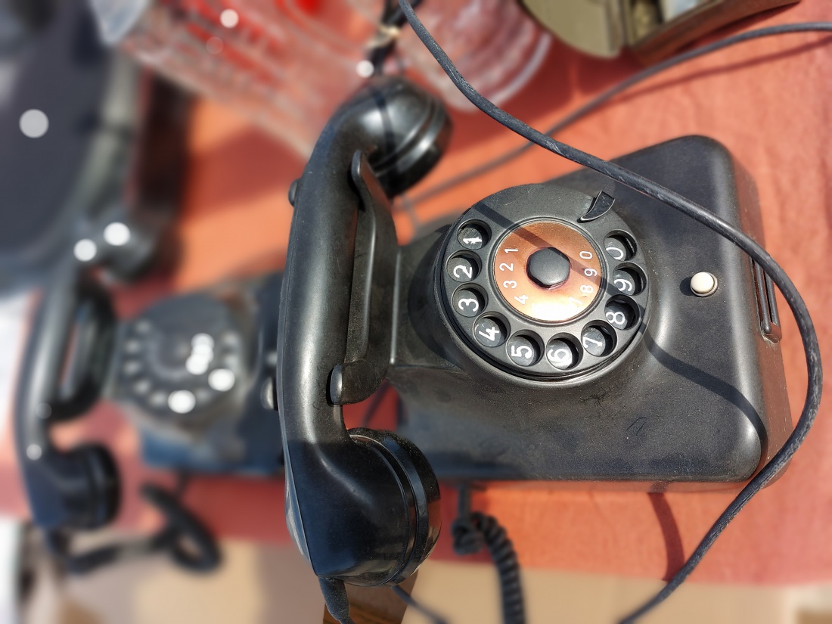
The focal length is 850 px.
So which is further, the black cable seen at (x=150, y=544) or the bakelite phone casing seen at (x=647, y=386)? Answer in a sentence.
Between the bakelite phone casing seen at (x=647, y=386) and the black cable seen at (x=150, y=544), the one that lies farther from the camera is the black cable.
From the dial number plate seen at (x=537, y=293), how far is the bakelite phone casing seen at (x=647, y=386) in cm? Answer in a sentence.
Measured point to point, the dial number plate seen at (x=537, y=293) and the bakelite phone casing seen at (x=647, y=386) are 6.0 centimetres apart.
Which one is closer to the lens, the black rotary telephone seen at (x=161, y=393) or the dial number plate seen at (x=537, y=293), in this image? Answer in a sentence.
Looking at the black rotary telephone seen at (x=161, y=393) and the dial number plate seen at (x=537, y=293), the camera sits closer to the dial number plate.
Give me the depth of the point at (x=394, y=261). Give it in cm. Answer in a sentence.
The point at (x=394, y=261) lies at roughly 39.6 centimetres from the camera.
